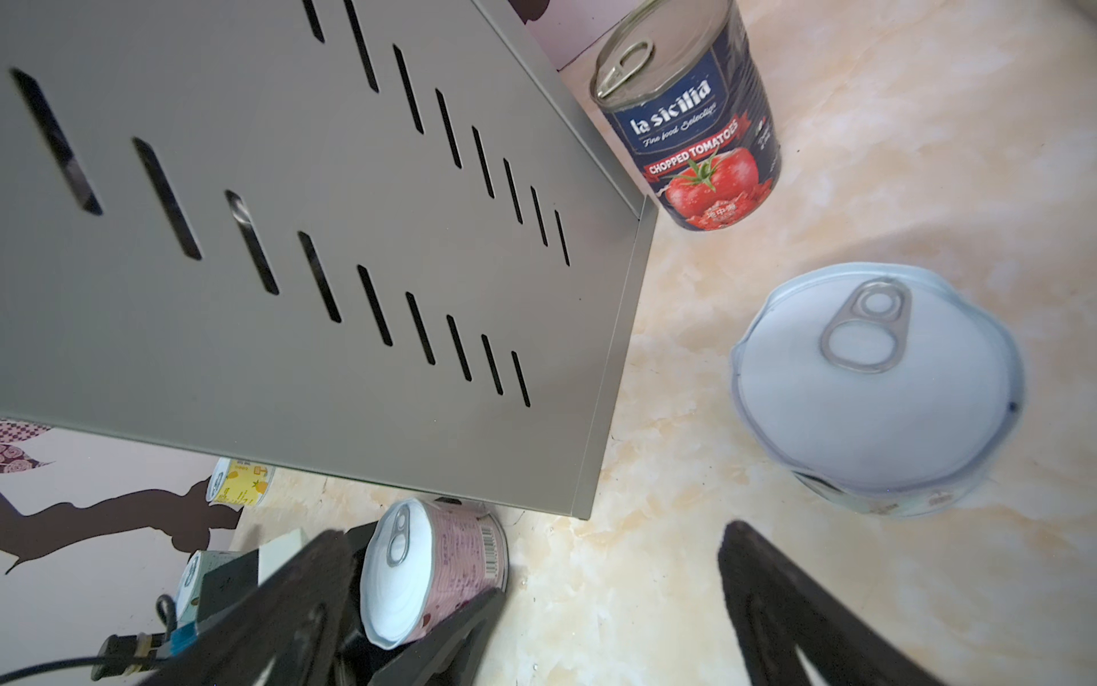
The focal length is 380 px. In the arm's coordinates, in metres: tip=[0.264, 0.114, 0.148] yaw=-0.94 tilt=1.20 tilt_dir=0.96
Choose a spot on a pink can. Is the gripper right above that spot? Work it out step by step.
Pink can: at (433, 570)
Going straight down, the gripper lands at: (719, 574)
Error right in the picture ≈ -0.139 m
Error up in the picture ≈ 0.007 m
Picture right, in the arm's axes = (cos(yaw), sin(yaw)) = (cos(-0.94), sin(-0.94)) = (0.590, -0.808)
Picture up, in the arm's axes = (-sin(yaw), cos(yaw)) = (0.808, 0.590)
Move = error right · picture right + error up · picture up = -0.139 · (0.590, -0.808) + 0.007 · (0.808, 0.590) = (-0.076, 0.116) m
Goal = tip + move = (0.264, 0.114) + (-0.076, 0.116) = (0.188, 0.230) m
Length of the move = √((-0.076)² + 0.116²) = 0.139 m
Lined up (within 0.02 m)? 0.139 ≥ 0.02, so no
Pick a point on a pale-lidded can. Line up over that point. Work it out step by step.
Pale-lidded can: at (874, 379)
Going straight down, the gripper lands at: (719, 574)
Error right in the picture ≈ 0.082 m
Error up in the picture ≈ 0.043 m
Picture right, in the arm's axes = (cos(yaw), sin(yaw)) = (cos(-0.94), sin(-0.94)) = (0.590, -0.808)
Picture up, in the arm's axes = (-sin(yaw), cos(yaw)) = (0.808, 0.590)
Move = error right · picture right + error up · picture up = 0.082 · (0.590, -0.808) + 0.043 · (0.808, 0.590) = (0.083, -0.041) m
Goal = tip + move = (0.264, 0.114) + (0.083, -0.041) = (0.347, 0.073) m
Length of the move = √(0.083² + (-0.041)²) = 0.093 m
Already lined up (within 0.02 m)? 0.093 ≥ 0.02, so no
